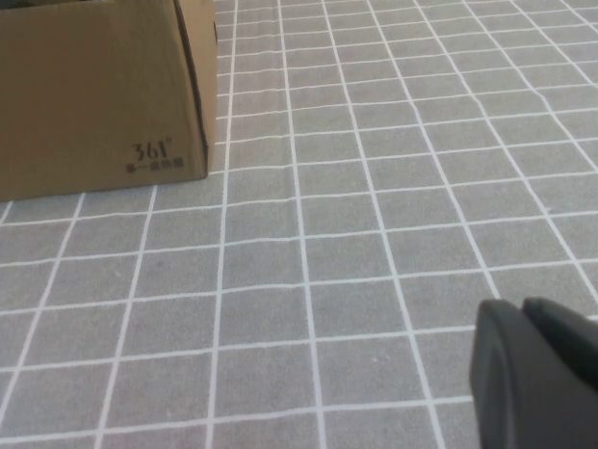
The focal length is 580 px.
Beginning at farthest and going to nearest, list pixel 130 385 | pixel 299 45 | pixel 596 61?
pixel 299 45 → pixel 596 61 → pixel 130 385

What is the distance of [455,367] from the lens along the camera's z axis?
271mm

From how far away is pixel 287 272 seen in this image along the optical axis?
32.5cm

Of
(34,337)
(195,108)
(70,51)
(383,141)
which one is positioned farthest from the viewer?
(383,141)

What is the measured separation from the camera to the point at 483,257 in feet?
1.073

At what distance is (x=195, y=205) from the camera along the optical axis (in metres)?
0.378

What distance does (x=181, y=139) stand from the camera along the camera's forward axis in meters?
0.377

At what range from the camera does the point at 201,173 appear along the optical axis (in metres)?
0.399

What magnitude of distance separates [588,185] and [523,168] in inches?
1.60

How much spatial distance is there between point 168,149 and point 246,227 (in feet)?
0.255

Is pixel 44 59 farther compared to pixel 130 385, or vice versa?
pixel 44 59

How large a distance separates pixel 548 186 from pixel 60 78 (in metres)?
0.306

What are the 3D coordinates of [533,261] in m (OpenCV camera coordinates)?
(0.129, 0.020, 0.322)

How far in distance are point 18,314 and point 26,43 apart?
14.9 centimetres

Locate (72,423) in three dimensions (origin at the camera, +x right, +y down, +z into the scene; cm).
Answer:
(-10.1, 8.8, 25.8)

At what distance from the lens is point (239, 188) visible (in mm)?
391

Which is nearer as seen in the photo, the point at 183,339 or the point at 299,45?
the point at 183,339

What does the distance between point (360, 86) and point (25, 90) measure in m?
0.266

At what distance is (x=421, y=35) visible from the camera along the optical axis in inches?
22.50

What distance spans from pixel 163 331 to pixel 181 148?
13.6cm

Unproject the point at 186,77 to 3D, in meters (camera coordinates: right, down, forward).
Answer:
(-0.068, -0.088, 0.350)

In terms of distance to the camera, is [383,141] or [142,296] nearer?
[142,296]

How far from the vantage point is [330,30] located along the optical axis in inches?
23.39
